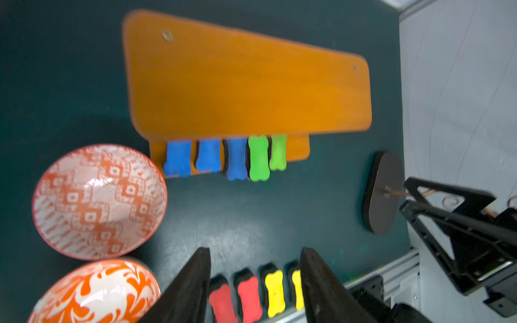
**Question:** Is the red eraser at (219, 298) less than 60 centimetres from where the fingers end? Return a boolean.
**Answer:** True

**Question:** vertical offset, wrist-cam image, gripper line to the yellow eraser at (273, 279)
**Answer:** Down by 24.6 centimetres

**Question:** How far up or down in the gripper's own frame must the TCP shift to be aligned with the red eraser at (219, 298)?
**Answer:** Down by 22.9 centimetres

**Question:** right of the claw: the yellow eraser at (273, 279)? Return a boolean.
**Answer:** True

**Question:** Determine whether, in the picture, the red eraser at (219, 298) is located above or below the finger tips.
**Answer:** Below

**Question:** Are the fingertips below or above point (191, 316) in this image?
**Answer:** Above

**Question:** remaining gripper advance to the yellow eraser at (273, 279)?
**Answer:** 13.6 centimetres

